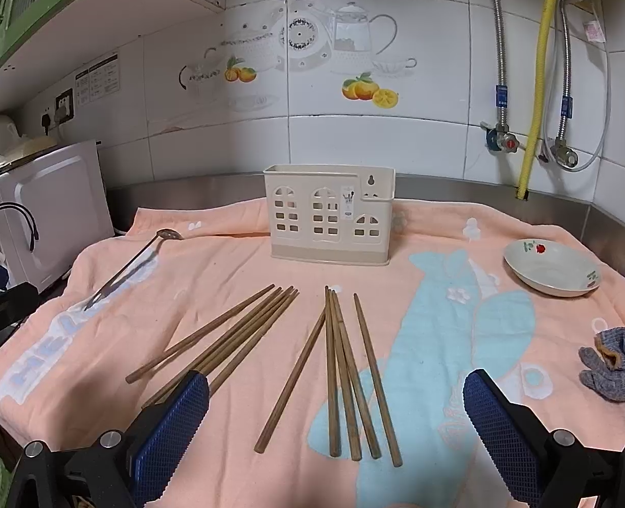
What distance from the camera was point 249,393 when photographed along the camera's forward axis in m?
0.268

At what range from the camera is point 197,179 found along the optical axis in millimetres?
607

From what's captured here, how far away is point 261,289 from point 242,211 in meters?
0.216

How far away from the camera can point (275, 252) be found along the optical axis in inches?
20.31

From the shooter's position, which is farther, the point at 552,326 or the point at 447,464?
the point at 552,326

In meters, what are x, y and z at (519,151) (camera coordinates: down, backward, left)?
(-0.209, -0.483, -0.389)

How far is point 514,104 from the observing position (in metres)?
0.446

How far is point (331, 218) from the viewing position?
46.2cm

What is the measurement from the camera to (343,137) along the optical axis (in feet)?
1.806

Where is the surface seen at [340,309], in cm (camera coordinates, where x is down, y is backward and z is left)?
(6.8, -37.9, -3.4)

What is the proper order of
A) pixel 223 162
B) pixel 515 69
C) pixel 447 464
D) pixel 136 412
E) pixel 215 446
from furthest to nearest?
1. pixel 223 162
2. pixel 515 69
3. pixel 136 412
4. pixel 215 446
5. pixel 447 464

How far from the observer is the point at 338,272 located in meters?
0.466

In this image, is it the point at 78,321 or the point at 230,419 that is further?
the point at 78,321

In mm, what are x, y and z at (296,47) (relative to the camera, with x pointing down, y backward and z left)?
(-380, -487, 36)

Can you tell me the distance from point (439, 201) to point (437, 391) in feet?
1.259

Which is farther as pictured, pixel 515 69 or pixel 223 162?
pixel 223 162

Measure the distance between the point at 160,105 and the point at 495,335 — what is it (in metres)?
0.734

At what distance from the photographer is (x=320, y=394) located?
264 mm

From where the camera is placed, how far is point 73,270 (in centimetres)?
46.1

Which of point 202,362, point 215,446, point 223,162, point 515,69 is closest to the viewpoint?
point 215,446

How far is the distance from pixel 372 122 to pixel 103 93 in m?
0.639

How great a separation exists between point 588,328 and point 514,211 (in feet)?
0.935

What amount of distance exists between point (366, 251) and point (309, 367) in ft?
0.750
